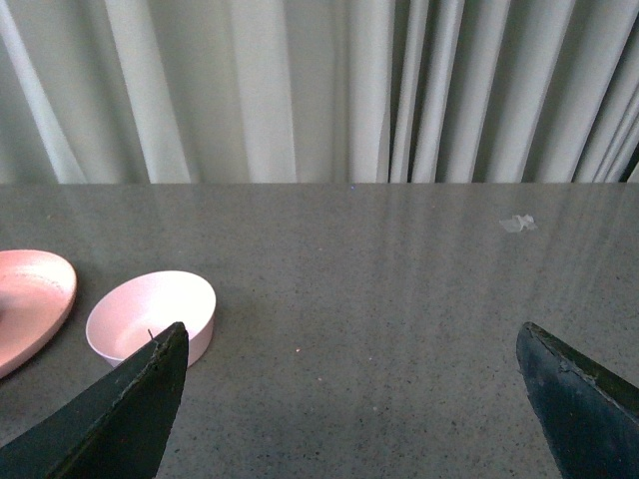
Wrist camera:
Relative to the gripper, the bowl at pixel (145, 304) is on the left.
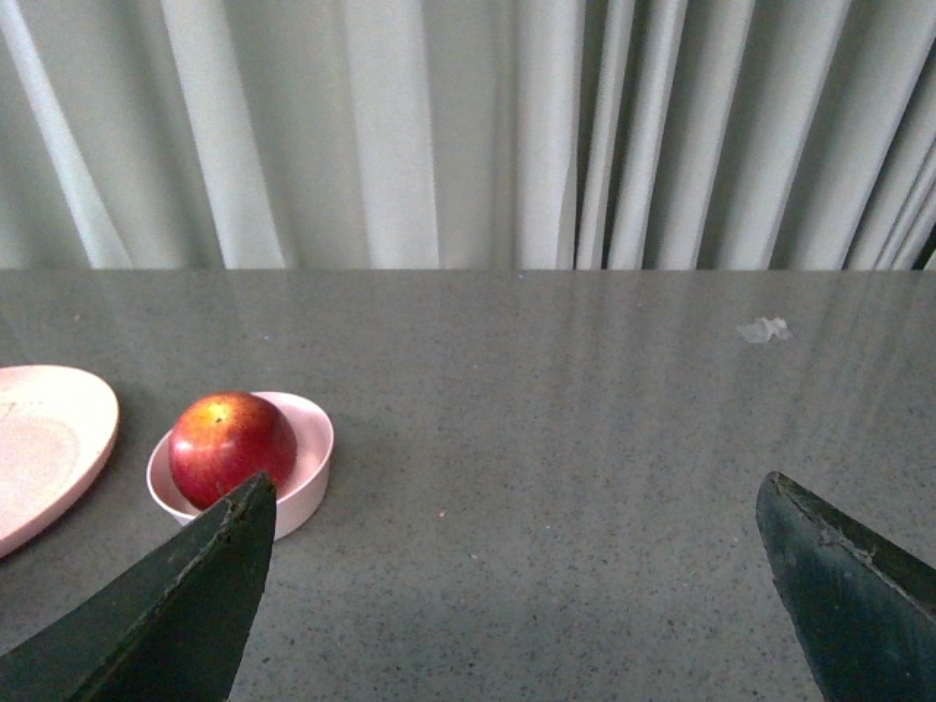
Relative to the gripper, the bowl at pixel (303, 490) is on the left.
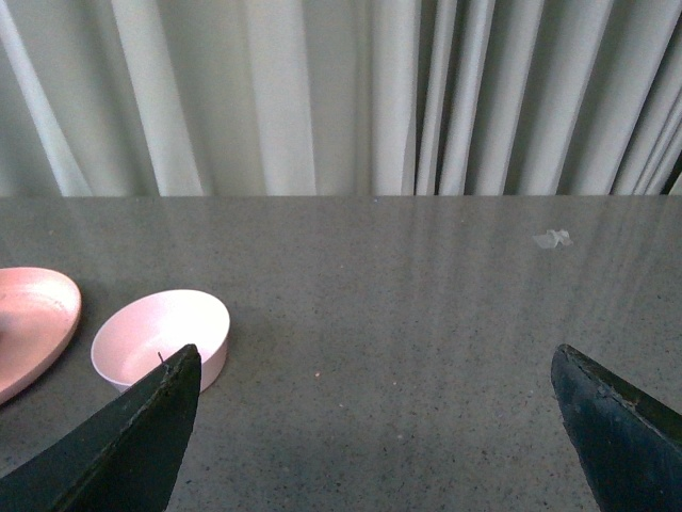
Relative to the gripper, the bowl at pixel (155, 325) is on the left.
